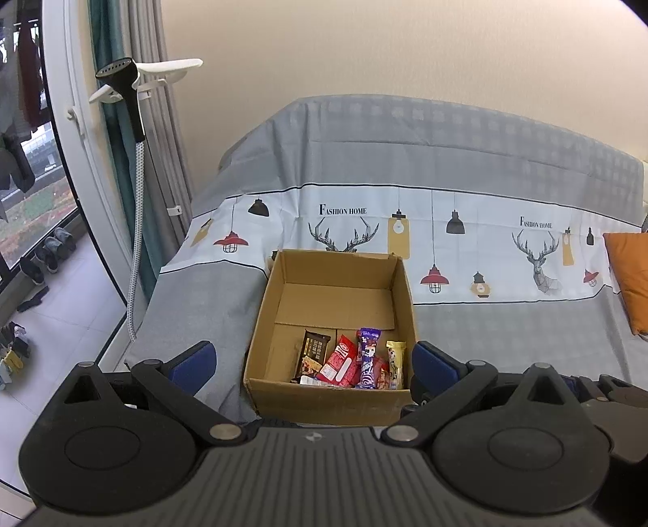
What's the z-distance of the wall @ (405,49) from the camera? Round it. Tell me briefly.

Maybe 72 centimeters.

What's the z-distance of the cardboard box @ (324,399) from the camera? Round it. Tell me briefly.

Maybe 45 centimeters.

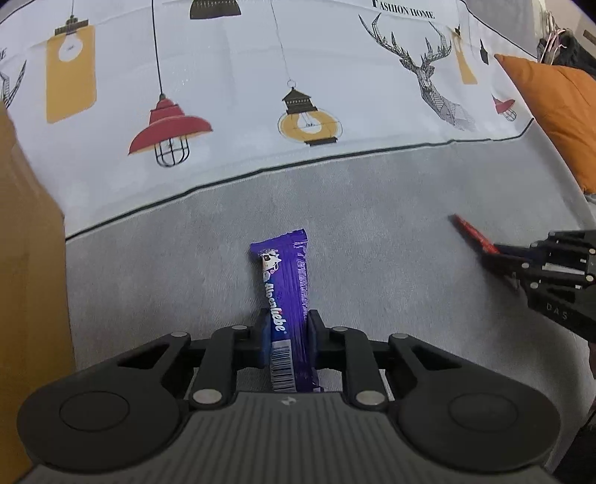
What's the z-distance of the purple bar @ (285,309) from the camera? Round it. Tell me briefly.

Maybe 14 centimeters.

What's the z-distance of the printed sheet @ (261,75) from the camera? Round it. Tell me briefly.

Maybe 25 centimeters.

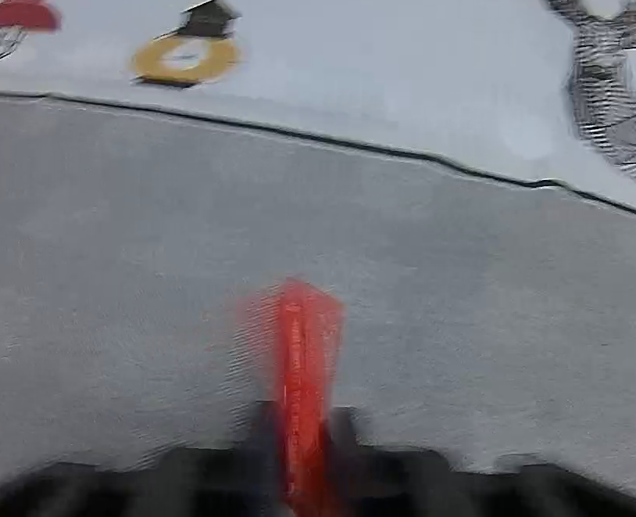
What's the z-distance of the spot at (491,190) from the camera? Round it. Tell me briefly.

Maybe 25 centimeters.

What's the z-distance of the spot at (223,335) from the camera? Round it. Tell me briefly.

Maybe 19 centimeters.

